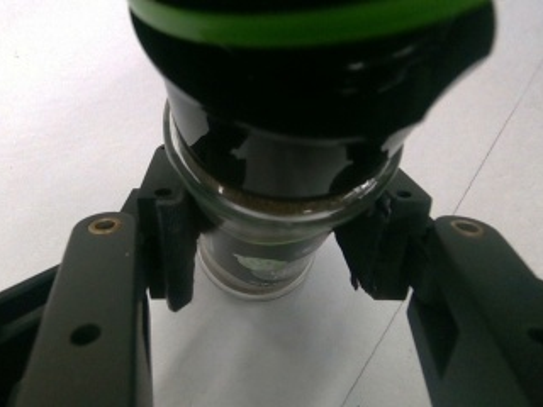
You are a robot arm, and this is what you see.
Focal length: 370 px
Question: the camera and point 508,22 more than 10 centimeters apart? Format: JSON
Answer: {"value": true}

Question: How far off is point 370,336 from whoever took this picture (centimetres)? Format: JSON
Answer: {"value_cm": 12.8}

Question: Which is farther from the spot the photo was taken from, point 112,24 or point 34,234? Format: JSON
Answer: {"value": "point 112,24"}

